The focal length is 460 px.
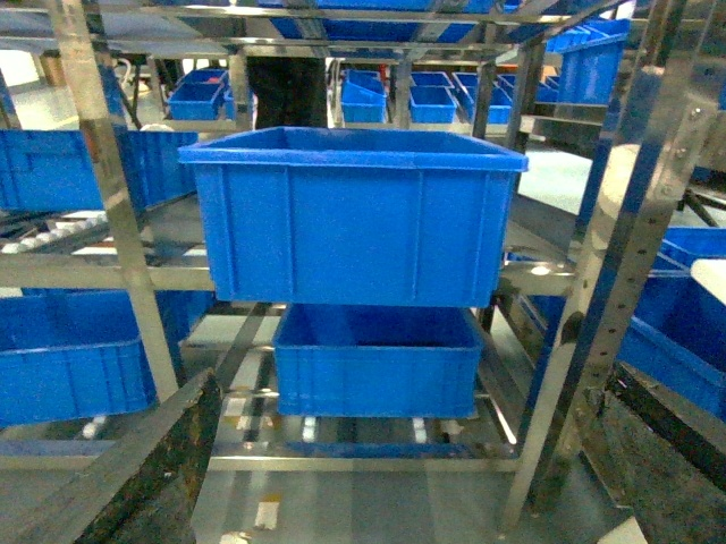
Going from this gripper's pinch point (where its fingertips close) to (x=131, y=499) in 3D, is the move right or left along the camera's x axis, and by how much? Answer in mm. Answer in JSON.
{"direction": "left", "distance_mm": 45}

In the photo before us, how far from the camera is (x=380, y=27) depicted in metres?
0.882

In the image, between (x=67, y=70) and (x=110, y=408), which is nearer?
(x=67, y=70)

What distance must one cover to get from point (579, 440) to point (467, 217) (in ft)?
2.209

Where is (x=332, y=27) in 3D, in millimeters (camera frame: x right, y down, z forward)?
(-80, -496, 884)

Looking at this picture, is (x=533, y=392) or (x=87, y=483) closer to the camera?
(x=87, y=483)

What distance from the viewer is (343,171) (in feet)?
1.496

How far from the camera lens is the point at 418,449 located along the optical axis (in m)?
0.902

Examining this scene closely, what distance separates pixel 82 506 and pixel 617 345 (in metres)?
0.867

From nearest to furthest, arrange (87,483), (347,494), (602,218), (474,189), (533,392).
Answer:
(87,483) < (474,189) < (602,218) < (533,392) < (347,494)

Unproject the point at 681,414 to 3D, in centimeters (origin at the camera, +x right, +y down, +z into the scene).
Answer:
(5.3, 2.2, 7.8)

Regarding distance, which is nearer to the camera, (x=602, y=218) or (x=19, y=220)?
(x=602, y=218)

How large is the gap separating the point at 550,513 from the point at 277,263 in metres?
0.952

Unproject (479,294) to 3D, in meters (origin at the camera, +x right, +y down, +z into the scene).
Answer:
(0.118, 0.012, 0.515)

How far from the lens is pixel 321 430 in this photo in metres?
1.252

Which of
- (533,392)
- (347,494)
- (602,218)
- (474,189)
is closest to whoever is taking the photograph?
(474,189)

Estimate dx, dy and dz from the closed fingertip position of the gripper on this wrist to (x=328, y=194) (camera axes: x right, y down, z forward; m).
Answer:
(-0.055, -0.113, 0.367)

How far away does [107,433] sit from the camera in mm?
1092

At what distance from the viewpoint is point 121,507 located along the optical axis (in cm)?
6.6

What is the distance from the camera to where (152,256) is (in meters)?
0.676

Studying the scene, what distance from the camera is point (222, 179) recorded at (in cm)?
46.1

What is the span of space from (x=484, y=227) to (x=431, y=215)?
0.058 meters

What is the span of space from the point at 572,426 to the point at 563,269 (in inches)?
15.27

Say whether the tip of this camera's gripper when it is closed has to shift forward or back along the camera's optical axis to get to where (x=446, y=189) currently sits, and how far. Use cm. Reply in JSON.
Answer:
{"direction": "forward", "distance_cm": 36.4}

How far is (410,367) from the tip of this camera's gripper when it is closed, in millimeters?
843

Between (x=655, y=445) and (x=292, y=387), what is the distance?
903 mm

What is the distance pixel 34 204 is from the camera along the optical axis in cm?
91.1
